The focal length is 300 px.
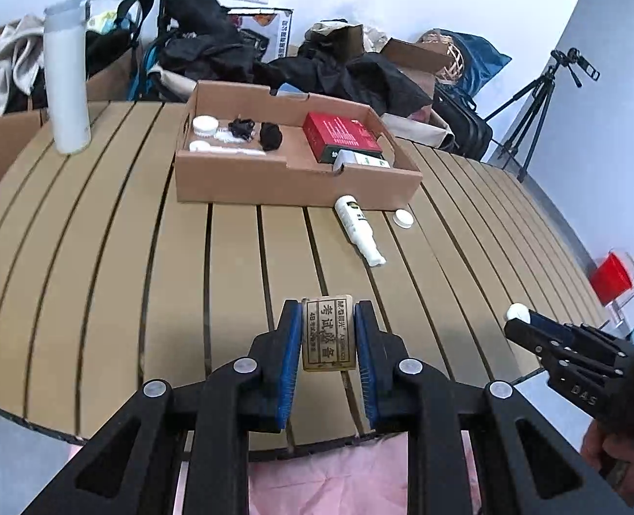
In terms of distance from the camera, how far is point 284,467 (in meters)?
0.191

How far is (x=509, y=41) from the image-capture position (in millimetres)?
871

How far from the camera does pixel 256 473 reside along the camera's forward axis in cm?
18.4

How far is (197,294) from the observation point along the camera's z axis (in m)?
0.263

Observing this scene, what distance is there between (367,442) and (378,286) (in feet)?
0.565

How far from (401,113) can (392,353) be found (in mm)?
668

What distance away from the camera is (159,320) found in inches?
9.25

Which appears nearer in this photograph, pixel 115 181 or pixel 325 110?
pixel 115 181

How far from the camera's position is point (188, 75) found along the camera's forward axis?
528 mm

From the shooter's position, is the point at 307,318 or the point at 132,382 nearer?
the point at 307,318

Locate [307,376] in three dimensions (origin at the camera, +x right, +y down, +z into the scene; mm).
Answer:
(-9, 103, 247)

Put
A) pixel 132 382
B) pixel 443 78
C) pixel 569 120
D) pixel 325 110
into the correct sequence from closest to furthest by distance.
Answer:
1. pixel 132 382
2. pixel 325 110
3. pixel 443 78
4. pixel 569 120

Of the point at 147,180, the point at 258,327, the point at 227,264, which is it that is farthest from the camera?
the point at 147,180

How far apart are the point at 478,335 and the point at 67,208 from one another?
0.522 m

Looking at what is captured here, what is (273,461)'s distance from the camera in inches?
7.67

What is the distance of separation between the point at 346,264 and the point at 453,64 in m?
0.980

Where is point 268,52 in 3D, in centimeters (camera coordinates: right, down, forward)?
(-15.9, -64.4, 78.5)

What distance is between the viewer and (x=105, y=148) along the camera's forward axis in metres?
0.338

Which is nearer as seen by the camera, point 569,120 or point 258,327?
point 258,327

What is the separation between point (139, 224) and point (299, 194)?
0.193 metres

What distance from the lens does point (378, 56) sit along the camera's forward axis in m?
0.525

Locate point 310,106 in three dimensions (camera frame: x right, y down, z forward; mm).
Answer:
(-13, -257, 469)

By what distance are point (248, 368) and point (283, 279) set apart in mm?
227
